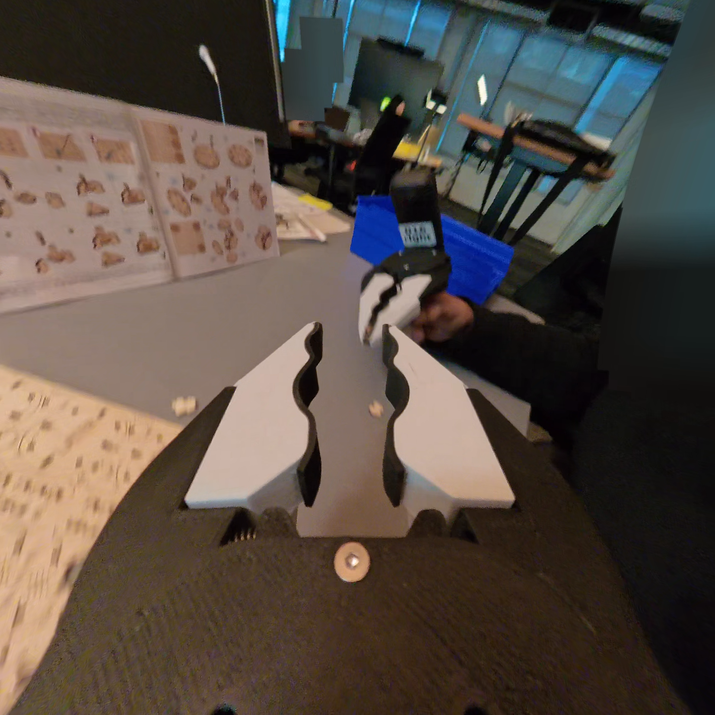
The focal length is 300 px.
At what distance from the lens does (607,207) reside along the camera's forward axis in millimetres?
4974

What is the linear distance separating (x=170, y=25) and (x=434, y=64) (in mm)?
6076

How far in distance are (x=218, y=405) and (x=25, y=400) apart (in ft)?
0.743

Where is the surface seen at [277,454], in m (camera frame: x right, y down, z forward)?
(-0.019, 0.024, 0.073)

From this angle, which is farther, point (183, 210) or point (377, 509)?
point (183, 210)

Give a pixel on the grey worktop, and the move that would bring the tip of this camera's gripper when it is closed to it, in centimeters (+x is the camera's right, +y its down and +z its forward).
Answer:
(193, 329), offset (-17.3, -1.6, 16.4)

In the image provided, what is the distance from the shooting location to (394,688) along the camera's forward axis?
3.8 cm

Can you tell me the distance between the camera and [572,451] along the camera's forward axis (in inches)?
12.48

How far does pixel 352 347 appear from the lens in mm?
378

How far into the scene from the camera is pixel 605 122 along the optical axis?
191.22 inches

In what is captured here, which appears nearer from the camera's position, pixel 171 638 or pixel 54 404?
pixel 171 638

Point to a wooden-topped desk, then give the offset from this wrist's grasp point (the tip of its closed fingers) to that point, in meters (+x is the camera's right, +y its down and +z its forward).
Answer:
(542, 147), offset (0.835, -0.937, 1.205)

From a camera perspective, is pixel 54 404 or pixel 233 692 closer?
pixel 233 692

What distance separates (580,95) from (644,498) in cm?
722.7

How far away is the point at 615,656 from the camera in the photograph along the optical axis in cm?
4.3

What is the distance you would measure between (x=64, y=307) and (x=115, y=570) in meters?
0.341

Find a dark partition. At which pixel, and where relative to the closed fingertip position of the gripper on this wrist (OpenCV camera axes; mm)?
[116,46], offset (-230, -283, 134)

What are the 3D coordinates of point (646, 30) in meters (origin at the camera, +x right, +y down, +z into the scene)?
(3.677, -4.160, 3.815)

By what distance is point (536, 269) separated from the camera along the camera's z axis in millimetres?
4002

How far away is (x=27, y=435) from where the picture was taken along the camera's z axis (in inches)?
7.64
